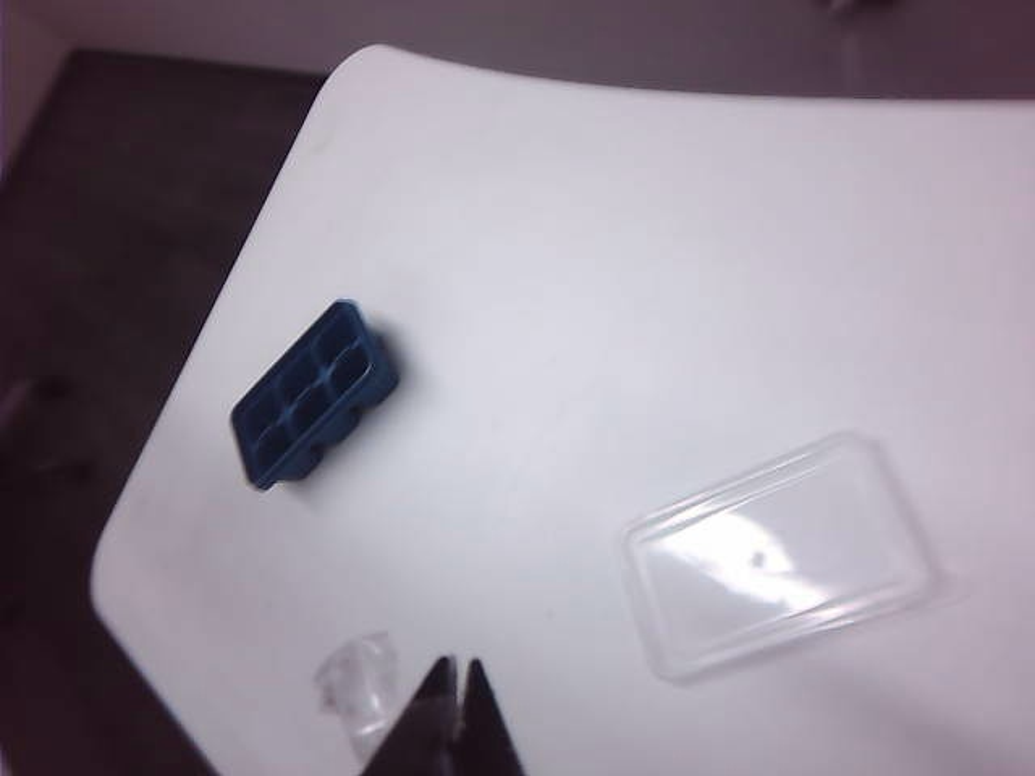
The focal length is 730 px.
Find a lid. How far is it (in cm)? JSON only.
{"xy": [780, 550], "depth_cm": 29.1}
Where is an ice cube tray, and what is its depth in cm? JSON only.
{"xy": [314, 395], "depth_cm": 44.0}
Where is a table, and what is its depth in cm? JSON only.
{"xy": [647, 257], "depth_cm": 36.9}
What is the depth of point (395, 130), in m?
0.52
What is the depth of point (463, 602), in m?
0.37
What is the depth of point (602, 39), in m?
1.00
